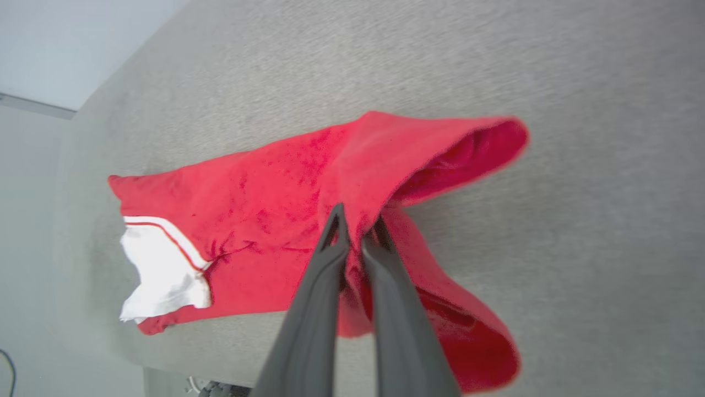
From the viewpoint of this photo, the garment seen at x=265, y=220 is 25 cm away.
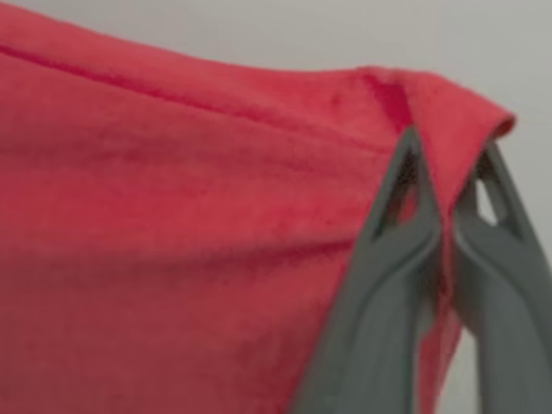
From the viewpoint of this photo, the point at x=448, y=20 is 33 cm away.
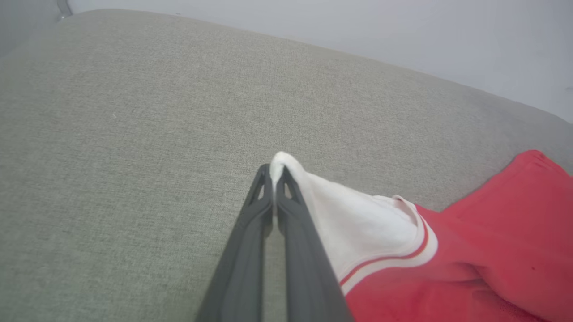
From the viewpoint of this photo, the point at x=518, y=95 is 62 cm away.
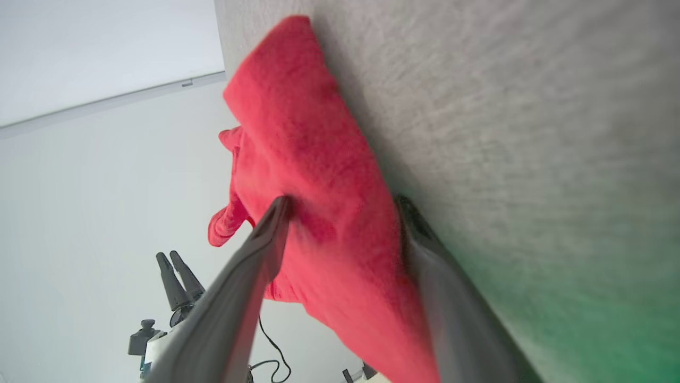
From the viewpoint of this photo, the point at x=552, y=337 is 7 cm away.
